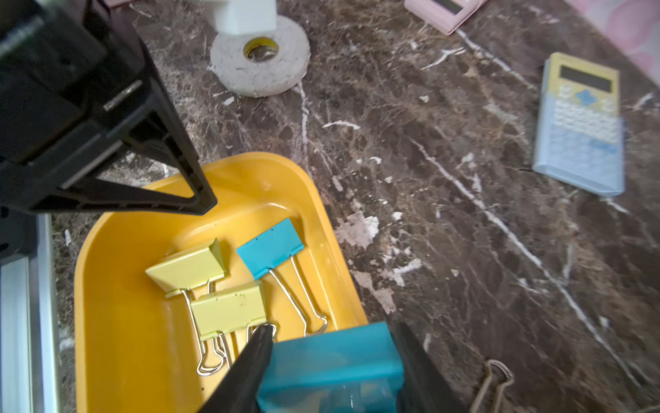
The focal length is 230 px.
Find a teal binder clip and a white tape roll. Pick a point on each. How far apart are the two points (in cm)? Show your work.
Teal binder clip: at (332, 361), depth ≈ 7.9 cm
White tape roll: at (259, 57), depth ≈ 29.4 cm
Difference in the image plane ≈ 24.3 cm
Depth difference = 29.4 − 7.9 = 21.5 cm
Distance = √(difference in the image plane² + depth difference²) = √(24.3² + 21.5²) = 32.4 cm
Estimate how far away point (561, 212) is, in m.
0.236
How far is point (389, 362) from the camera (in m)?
0.076
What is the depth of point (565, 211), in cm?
23.7
